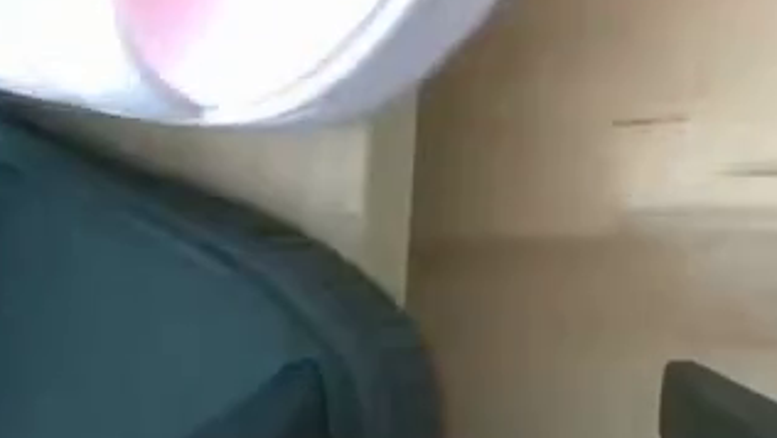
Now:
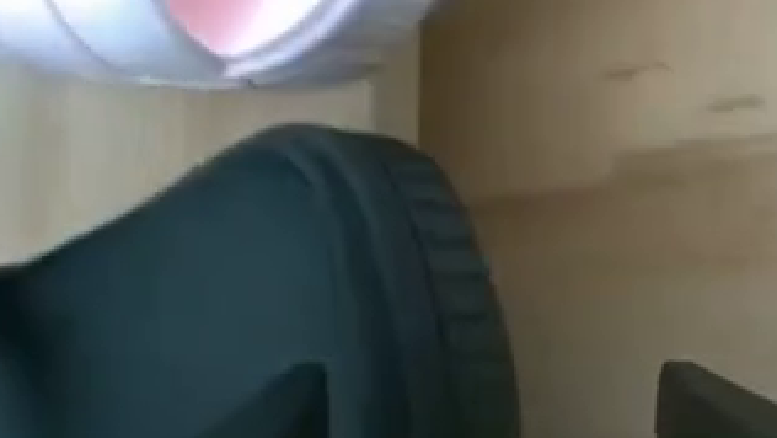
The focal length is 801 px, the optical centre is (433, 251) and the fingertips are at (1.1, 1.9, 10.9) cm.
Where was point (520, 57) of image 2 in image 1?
[521, 87]
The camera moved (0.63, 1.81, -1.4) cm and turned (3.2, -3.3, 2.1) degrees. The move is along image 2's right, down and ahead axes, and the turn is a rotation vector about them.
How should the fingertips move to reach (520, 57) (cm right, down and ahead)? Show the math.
Same point in image 1: (521, 87)
Lens distortion: small
Corrected for the turn = (521, 87) rotated by (-3.2, 3.3, -2.1) degrees = (562, 128)
Disparity in y = 128 - 57 = 71 px
Pixels from centre = 128 - 251 = -123 px
Depth = (focal length × move down - pixels from centre × move ahead) / disparity = (801 × 1.81 - (-123) × (-1.4)) / 71 = (1449.81 - 172.2) / 71 = 1277.61 / 71 = 18.0 cm
Right of the camera = (x - centre x) × depth / focal length = (520 - 433) × 18.0 / 801 = 2.0 cm
Down from the camera = (y - centre y) × depth / focal length = (57 - 251) × 18.0 / 801 = -4.4 cm
Offset = (right, down, depth) - fingertips = (2.0, -4.4, 18.0) - (1.1, 1.9, 10.9) = (0.9, -6.3, 7.1) cm
Would the fingertips close on that exact spot? no
